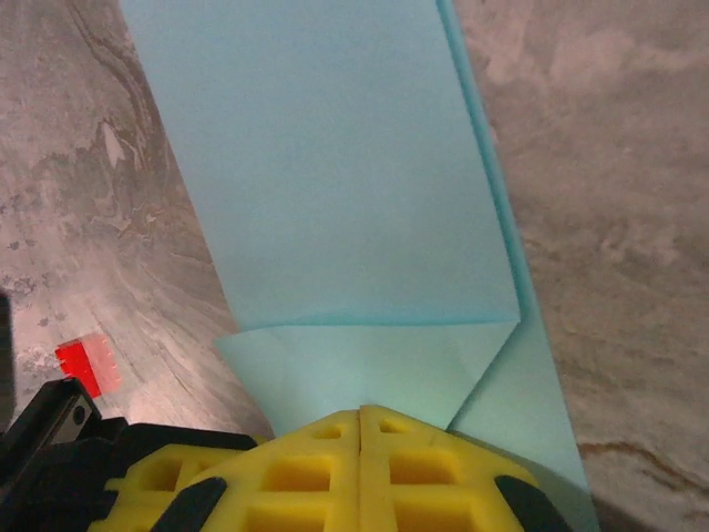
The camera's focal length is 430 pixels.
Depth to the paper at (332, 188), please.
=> It's about 3.4 inches away.
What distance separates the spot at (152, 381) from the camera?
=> Roughly 10.3 inches from the viewpoint.
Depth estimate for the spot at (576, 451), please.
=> Its depth is about 2.5 inches.
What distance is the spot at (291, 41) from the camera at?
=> The depth is 3.2 inches.
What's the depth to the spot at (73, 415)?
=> I'd estimate 5.6 inches.
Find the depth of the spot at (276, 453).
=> Close to 2.8 inches.
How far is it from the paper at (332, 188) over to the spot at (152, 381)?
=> My estimate is 9.0 inches.
